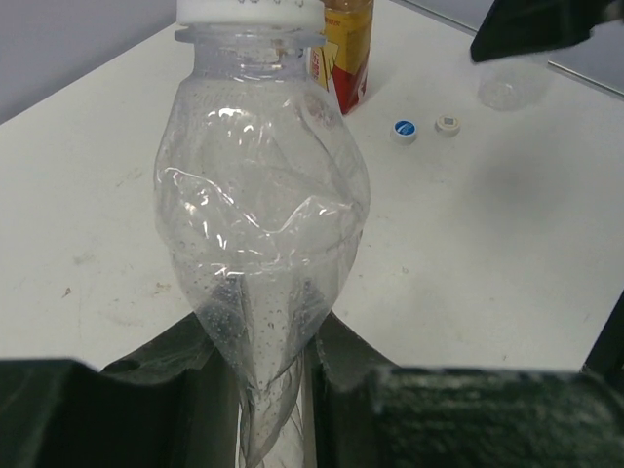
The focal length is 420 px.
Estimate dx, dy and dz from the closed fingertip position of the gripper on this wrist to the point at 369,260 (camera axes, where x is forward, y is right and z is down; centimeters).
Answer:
(29.6, 7.2, 0.9)

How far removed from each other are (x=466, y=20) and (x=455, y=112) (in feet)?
0.836

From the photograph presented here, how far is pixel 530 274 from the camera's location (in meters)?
0.443

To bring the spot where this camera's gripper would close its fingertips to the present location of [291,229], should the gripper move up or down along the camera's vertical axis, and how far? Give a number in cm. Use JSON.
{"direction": "up", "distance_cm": 2.0}

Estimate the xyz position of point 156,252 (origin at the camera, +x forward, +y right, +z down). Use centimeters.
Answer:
(44.3, -16.7, 1.9)

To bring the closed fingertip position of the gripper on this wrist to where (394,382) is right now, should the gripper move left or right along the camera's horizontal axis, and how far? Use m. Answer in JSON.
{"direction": "right", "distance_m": 0.020}

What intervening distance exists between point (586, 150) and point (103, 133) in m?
0.608

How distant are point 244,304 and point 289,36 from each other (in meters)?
0.055

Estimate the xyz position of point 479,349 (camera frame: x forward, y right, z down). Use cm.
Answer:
(39.9, 15.5, 10.8)

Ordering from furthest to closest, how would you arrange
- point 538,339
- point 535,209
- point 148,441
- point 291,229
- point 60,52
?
1. point 60,52
2. point 535,209
3. point 538,339
4. point 291,229
5. point 148,441

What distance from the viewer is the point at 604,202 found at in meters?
0.494

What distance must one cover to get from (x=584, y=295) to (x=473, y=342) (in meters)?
0.130

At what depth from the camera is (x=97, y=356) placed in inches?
15.02

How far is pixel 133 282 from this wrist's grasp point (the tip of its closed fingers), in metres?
0.325

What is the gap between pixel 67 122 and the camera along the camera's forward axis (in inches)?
21.28

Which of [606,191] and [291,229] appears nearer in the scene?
[291,229]

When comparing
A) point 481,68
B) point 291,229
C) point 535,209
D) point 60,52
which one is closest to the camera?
point 291,229

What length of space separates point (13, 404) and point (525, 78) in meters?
0.696

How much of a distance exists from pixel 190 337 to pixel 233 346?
11 millimetres

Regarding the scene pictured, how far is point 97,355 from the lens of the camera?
382mm

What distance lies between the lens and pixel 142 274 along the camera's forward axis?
0.428 meters

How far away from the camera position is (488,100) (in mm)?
577

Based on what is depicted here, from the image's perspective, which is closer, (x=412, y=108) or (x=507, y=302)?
(x=507, y=302)

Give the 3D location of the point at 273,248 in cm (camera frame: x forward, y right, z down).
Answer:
(8.4, -0.8, 0.3)

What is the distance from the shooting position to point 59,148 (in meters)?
0.516

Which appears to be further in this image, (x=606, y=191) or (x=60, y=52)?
(x=60, y=52)

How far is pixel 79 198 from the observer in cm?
47.7
